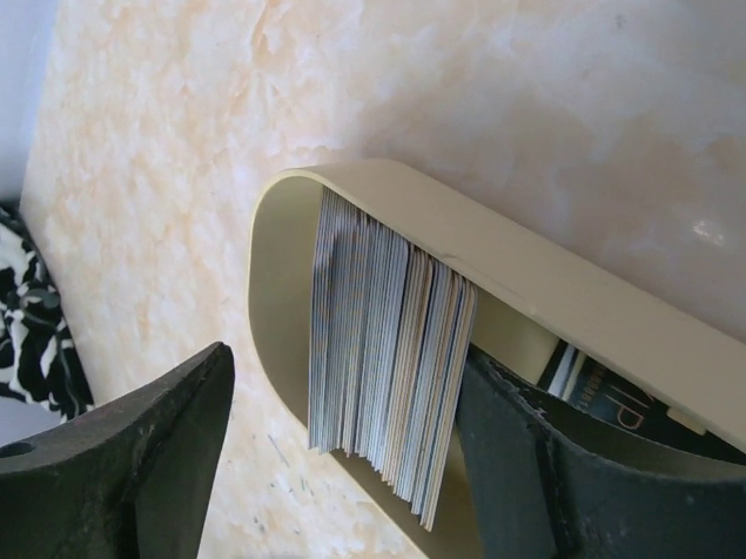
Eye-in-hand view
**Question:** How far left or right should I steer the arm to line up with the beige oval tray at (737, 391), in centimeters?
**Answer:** 8.0 cm right.

